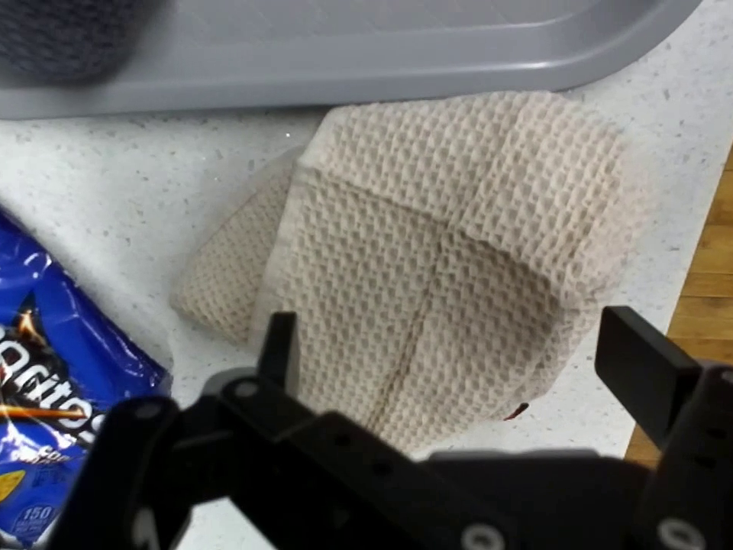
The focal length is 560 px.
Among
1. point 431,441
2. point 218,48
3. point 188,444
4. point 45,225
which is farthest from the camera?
point 45,225

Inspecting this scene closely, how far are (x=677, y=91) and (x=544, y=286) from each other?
103 mm

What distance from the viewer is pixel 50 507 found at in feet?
0.915

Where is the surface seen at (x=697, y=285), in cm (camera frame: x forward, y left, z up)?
(124.3, -71.7, -2.2)

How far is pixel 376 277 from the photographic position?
0.194 m

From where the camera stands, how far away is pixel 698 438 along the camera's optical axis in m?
0.090

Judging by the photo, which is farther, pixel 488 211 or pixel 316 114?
pixel 316 114

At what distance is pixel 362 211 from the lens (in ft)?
0.634

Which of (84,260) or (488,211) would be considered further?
(84,260)

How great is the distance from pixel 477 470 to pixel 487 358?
0.097 m

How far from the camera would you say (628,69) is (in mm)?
206

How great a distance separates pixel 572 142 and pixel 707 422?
10.5cm

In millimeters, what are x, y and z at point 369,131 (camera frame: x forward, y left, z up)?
(193, -1, 50)

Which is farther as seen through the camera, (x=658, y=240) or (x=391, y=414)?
(x=658, y=240)

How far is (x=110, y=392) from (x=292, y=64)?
0.554 ft

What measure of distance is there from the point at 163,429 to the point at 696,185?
0.221 meters

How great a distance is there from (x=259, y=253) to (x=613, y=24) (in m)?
0.148

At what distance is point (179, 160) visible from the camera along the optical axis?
23.2 centimetres

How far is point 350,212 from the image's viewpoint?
0.635 feet

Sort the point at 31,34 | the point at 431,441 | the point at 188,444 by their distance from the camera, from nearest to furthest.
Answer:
the point at 188,444
the point at 31,34
the point at 431,441

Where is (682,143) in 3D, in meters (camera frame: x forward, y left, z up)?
(0.219, -0.121, 0.051)

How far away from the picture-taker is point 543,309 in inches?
6.71

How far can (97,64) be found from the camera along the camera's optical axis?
18.4 cm
